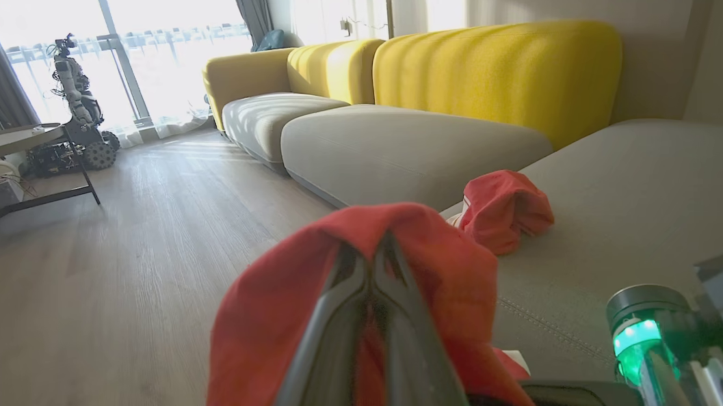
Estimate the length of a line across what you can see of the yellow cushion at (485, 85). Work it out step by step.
Actual size ≈ 115.8 cm
Opposite edges: (374, 85), (617, 85)
Apparent size = 617 - 374 = 243 px
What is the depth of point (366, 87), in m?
2.022
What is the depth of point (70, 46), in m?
2.443
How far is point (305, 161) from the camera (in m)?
1.542
